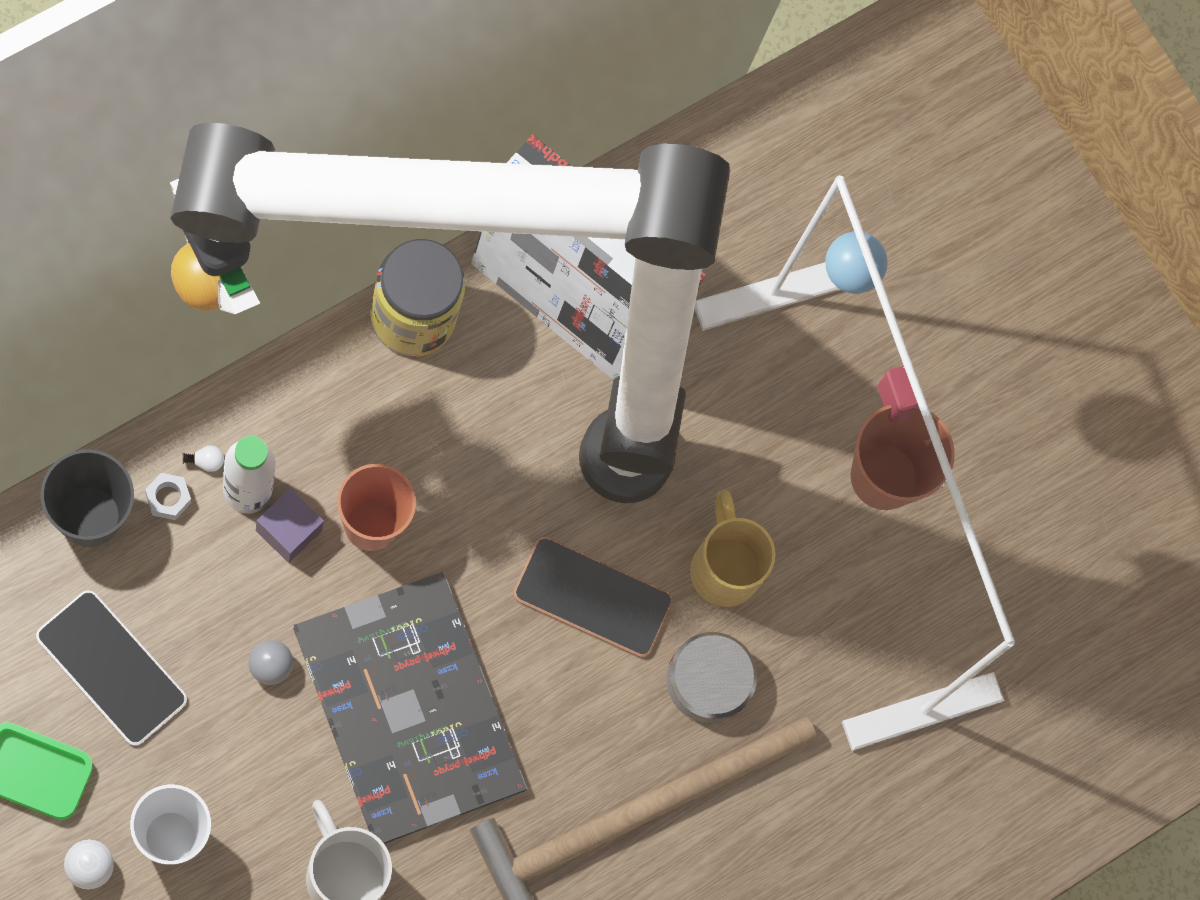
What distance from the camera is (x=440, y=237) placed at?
162.28 inches

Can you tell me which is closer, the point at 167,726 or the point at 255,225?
the point at 255,225

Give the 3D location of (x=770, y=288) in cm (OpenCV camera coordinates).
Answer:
(17.1, -16.2, 335.7)

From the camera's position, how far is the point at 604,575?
3267 millimetres

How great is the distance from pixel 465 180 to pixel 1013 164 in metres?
0.97

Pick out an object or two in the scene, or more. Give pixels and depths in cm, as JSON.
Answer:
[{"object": "plug", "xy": [897, 394], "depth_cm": 299.2}, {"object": "cup", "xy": [898, 460], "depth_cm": 309.6}]

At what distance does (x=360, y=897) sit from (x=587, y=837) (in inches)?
8.74

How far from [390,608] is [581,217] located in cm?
74.4

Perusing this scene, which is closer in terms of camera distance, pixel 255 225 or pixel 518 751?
pixel 255 225

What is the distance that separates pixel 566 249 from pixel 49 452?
3.560 ft

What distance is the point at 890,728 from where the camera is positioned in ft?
10.70

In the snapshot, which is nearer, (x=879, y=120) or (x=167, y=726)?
(x=167, y=726)

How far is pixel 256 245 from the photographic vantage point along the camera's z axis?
3.68 metres

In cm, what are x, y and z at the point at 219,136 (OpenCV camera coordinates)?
(-30.7, -25.3, 269.8)

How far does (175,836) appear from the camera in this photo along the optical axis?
10.361 feet

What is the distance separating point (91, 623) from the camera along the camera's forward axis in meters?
3.19

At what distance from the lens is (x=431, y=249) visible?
3197 millimetres

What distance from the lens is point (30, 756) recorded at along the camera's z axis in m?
3.16
